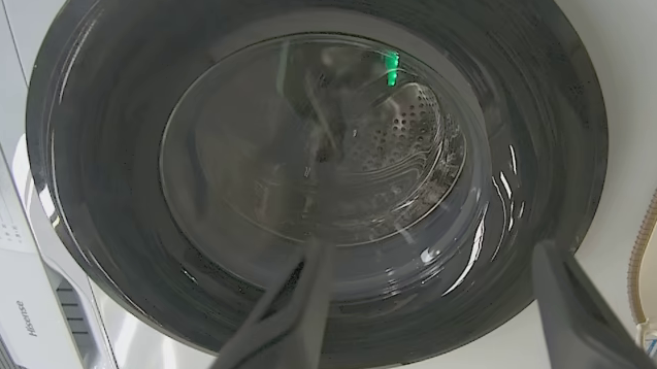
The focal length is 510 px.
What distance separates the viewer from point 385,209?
53.3cm

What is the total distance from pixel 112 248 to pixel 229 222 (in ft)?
0.335

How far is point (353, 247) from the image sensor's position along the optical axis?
556 mm

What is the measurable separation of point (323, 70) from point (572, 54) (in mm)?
204

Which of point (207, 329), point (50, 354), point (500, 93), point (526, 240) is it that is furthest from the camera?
point (50, 354)

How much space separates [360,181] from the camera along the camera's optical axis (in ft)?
1.699

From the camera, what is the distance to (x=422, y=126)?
47.7 cm

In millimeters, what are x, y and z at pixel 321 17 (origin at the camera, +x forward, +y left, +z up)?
(384, 5, 125)

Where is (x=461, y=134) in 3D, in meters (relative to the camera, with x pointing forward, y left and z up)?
(0.465, -0.124, 0.046)

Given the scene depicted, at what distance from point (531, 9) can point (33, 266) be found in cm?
51.6

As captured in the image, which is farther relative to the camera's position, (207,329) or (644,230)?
(207,329)

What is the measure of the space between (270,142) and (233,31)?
124 mm

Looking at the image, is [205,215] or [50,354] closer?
[205,215]

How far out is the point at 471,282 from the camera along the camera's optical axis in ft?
1.677

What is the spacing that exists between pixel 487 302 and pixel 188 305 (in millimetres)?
301

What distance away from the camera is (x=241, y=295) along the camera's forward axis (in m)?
0.545

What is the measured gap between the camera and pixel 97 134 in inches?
16.68

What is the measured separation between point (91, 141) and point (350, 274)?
0.906ft

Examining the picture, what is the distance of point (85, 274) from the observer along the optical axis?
1.799 ft

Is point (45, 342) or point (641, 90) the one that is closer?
point (641, 90)

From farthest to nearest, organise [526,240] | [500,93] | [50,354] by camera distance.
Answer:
[50,354], [526,240], [500,93]

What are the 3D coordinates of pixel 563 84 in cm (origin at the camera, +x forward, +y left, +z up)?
(36.6, -18.0, 7.7)

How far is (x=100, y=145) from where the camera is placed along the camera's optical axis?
1.415ft
